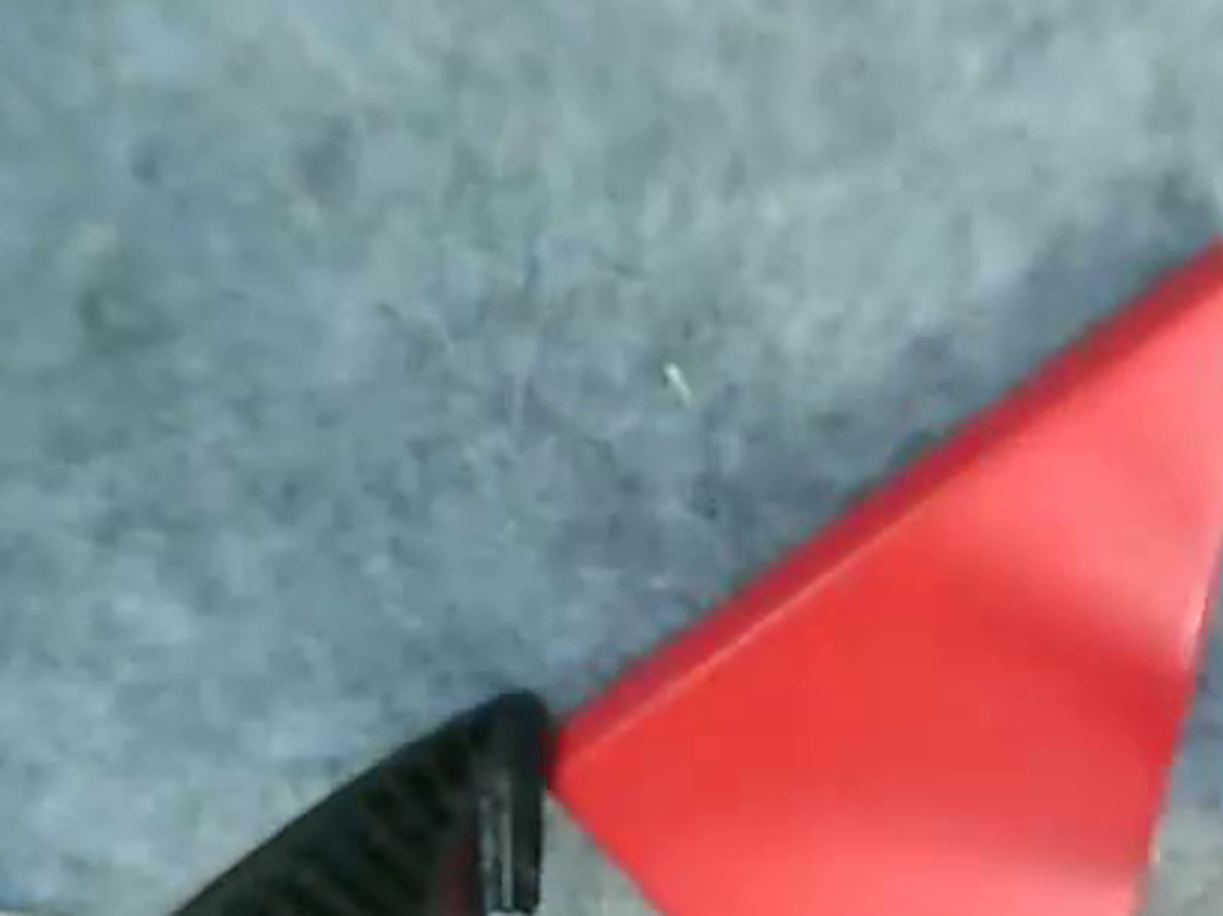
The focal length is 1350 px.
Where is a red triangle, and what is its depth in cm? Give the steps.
Location: (884, 779)
Edge pixels: (711, 618), (1175, 732)
Size in pixels = sqrt((1175 - 711)**2 + (732 - 618)**2) = 478 px
Physical size ~ 3.8 cm
Depth = focal length * physical size / size in pixels = 1350 * 3.8 / 478 = 10.7 cm
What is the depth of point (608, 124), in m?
0.103
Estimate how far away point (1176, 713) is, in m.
0.108
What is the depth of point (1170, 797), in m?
0.118
